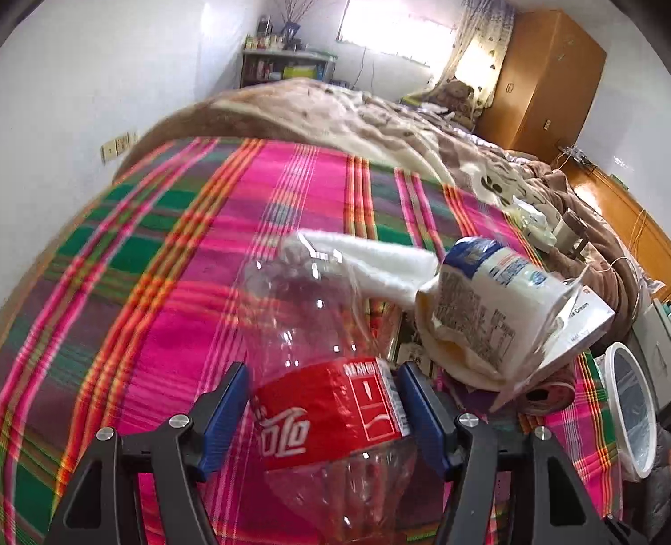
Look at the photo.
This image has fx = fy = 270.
Between the white yogurt cup at (485, 303) and the brown blanket at (329, 112), the nearer to the camera turns out to be the white yogurt cup.
The scene depth at the plaid bedspread at (151, 258) is 0.164 m.
Checking the spot at pixel (545, 384) against the spot at pixel (143, 141), the farther from the camera turns out to be the spot at pixel (143, 141).
The range from the camera to the spot at pixel (318, 316) is 0.104 m.
The spot at pixel (375, 482) has a depth from the camera of 0.073 m.
